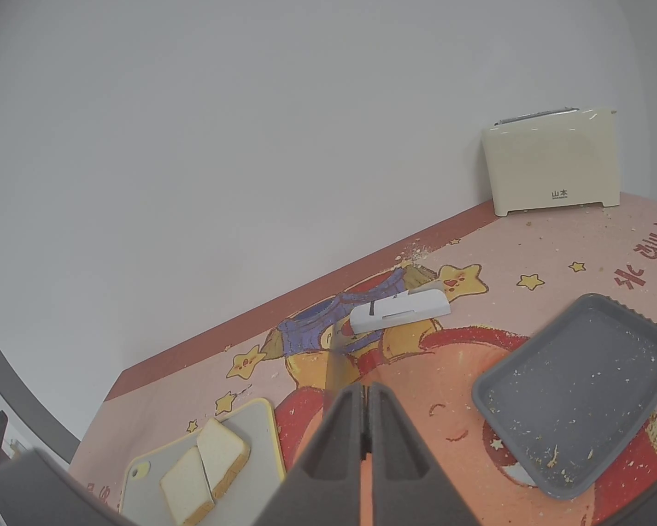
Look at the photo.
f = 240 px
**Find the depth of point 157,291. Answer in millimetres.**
446 mm.

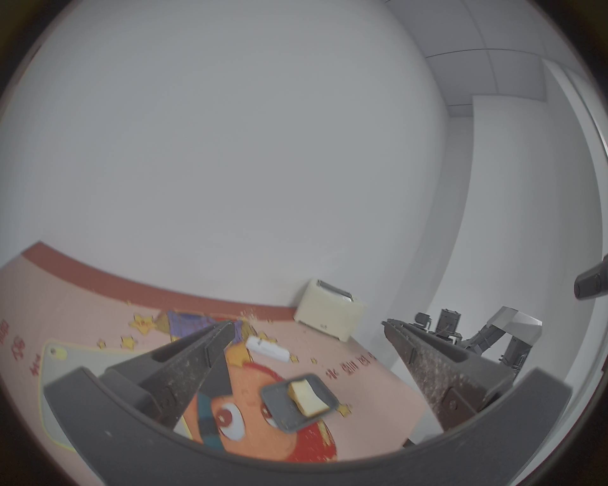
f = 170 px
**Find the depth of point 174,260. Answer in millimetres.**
405 mm.

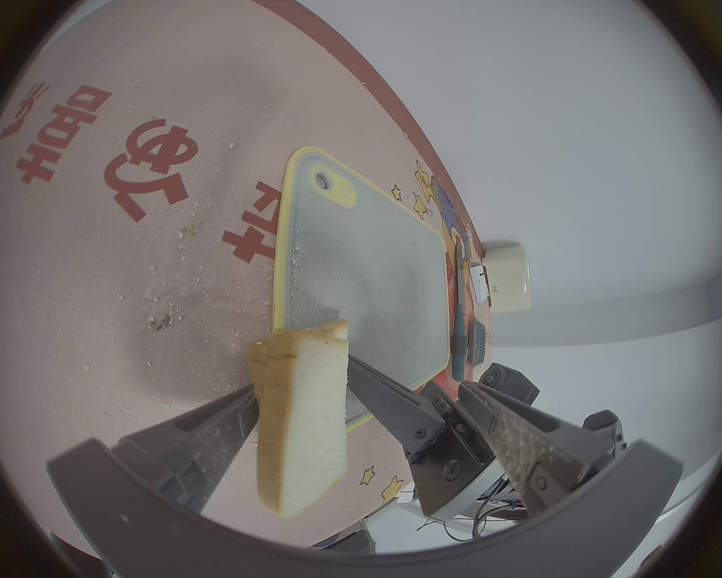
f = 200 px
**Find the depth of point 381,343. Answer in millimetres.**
155 mm.

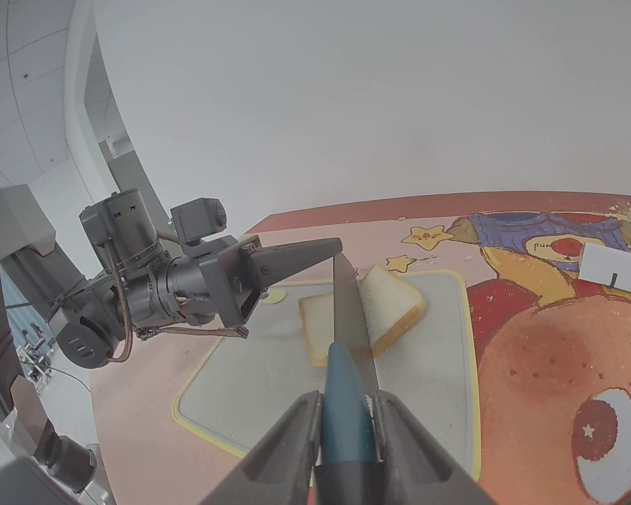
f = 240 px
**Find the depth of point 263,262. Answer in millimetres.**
179 mm.

